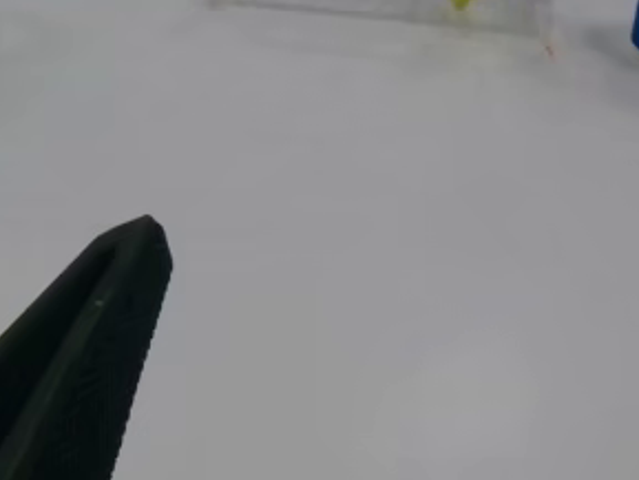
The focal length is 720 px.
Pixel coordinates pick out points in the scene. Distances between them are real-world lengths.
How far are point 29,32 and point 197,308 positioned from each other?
271mm

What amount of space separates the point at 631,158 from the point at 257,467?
0.277 meters

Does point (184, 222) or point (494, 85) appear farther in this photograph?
point (494, 85)

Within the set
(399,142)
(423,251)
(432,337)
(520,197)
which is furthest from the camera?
(399,142)

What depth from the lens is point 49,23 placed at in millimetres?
488

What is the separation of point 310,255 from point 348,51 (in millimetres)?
198

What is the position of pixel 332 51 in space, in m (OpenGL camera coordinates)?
(0.010, 0.122, -0.476)

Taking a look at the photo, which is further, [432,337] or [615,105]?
[615,105]

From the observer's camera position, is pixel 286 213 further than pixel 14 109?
No

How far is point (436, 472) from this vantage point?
0.246 metres

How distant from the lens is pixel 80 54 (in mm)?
460

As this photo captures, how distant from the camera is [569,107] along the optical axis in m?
0.434

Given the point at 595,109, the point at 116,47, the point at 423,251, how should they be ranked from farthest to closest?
the point at 116,47, the point at 595,109, the point at 423,251

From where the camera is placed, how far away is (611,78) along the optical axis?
0.462 meters

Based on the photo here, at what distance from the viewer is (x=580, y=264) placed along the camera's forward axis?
32.8cm

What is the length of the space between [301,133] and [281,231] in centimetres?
8.3

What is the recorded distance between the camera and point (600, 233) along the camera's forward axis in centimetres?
34.5

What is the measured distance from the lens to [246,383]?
0.898 feet

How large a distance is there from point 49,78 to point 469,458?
32.9 centimetres

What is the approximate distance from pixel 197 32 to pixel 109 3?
7.3cm

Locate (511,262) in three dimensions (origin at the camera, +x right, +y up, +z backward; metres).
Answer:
(0.090, -0.010, -0.329)

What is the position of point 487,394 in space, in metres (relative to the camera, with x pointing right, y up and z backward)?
(0.065, -0.060, -0.271)

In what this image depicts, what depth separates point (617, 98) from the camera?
44.5cm
